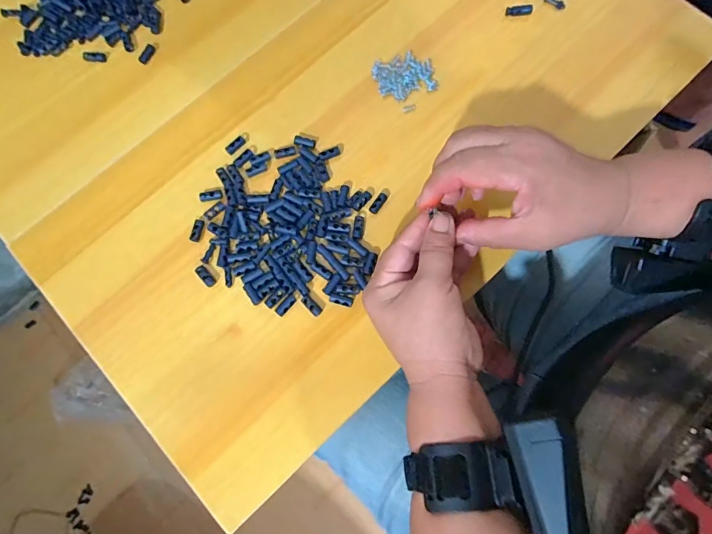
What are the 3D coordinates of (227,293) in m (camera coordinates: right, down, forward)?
(-0.101, 0.021, 0.338)

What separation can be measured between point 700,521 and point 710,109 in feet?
3.049

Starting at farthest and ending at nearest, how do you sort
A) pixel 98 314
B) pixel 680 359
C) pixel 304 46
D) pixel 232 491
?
1. pixel 304 46
2. pixel 98 314
3. pixel 232 491
4. pixel 680 359

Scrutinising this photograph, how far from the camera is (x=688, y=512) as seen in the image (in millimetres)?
184

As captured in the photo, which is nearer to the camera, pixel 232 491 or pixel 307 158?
pixel 232 491

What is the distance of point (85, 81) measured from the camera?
1.267 feet

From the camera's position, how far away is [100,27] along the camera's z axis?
0.393 meters

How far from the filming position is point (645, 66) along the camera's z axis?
381 mm

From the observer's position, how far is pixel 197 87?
0.380 m

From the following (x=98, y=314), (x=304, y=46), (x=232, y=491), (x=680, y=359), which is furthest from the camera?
(x=304, y=46)

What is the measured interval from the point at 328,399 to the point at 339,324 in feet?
0.189

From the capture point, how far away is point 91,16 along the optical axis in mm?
394

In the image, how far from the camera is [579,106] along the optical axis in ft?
1.228

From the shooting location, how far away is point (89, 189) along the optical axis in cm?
36.7

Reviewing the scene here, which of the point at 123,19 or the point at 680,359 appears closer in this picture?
the point at 680,359

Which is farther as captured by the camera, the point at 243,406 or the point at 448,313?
the point at 243,406

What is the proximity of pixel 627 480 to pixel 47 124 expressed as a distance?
1.642ft

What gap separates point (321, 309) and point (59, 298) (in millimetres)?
208

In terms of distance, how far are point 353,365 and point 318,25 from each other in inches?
12.27

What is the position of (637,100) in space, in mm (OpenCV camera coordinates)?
(244, -144, 371)

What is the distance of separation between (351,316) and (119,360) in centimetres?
18.0

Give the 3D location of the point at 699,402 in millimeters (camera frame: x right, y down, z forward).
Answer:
(172, 68, 214)

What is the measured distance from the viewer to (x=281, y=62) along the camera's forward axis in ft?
1.271
